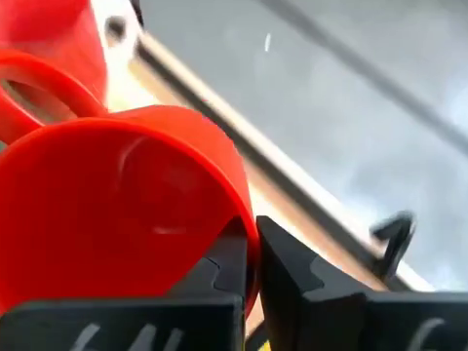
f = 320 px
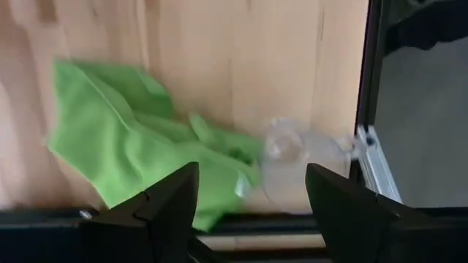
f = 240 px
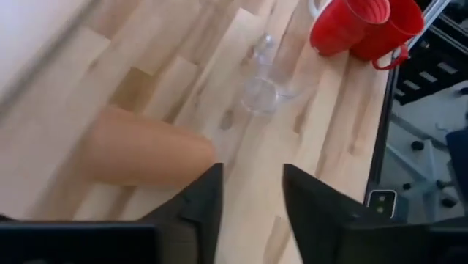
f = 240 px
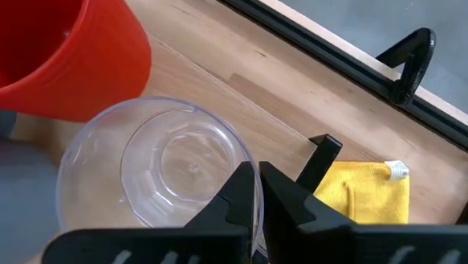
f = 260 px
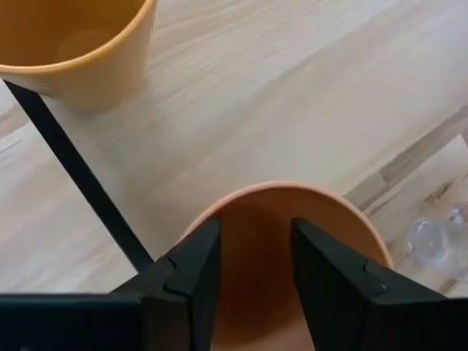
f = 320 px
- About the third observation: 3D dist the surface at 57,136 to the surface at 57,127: 0.01 m
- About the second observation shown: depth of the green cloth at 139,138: 0.22 m
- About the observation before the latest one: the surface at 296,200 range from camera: 0.07 m
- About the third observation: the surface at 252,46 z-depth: 0.39 m
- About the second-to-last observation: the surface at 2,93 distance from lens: 0.11 m
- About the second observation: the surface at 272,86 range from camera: 0.25 m
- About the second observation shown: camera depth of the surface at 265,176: 0.28 m
